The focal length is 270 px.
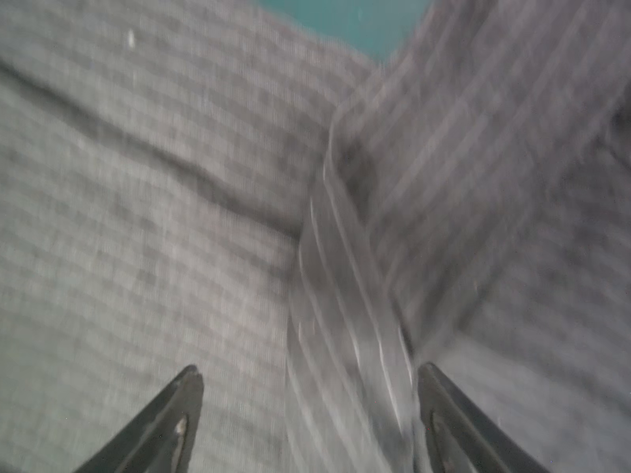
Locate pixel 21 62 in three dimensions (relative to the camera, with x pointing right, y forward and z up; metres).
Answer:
(-0.149, 0.125, 0.082)

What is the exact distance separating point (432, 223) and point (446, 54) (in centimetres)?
8.1

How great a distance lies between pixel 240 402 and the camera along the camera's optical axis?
0.501ft

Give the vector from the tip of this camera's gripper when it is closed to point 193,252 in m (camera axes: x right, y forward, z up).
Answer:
(-0.061, 0.045, 0.040)

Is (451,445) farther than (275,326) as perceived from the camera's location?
No

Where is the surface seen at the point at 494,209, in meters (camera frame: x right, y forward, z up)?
(0.093, 0.143, 0.014)

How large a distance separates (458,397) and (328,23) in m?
0.159

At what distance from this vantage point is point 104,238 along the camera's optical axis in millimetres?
136

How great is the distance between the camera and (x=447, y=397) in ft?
0.251

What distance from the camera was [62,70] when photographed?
0.127 metres

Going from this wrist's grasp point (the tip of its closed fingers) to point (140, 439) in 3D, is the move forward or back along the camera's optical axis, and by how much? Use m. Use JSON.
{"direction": "back", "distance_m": 0.030}

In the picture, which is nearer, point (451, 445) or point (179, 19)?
point (451, 445)

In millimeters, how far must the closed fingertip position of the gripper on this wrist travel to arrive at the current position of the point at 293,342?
55

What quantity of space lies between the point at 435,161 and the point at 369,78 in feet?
0.174

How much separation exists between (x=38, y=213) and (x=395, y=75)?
198 mm

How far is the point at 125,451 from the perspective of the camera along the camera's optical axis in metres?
0.062

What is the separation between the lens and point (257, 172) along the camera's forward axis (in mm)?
139

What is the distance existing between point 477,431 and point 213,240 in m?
0.126

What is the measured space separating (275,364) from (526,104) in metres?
0.185

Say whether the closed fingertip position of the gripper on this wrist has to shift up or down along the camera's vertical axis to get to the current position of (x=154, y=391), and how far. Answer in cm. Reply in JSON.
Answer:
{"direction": "down", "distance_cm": 3.3}

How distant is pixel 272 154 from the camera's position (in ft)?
0.453

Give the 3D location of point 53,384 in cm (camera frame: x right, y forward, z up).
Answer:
(-14.5, 14.2, -7.6)

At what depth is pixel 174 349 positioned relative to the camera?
14.5 cm

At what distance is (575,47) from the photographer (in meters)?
0.138
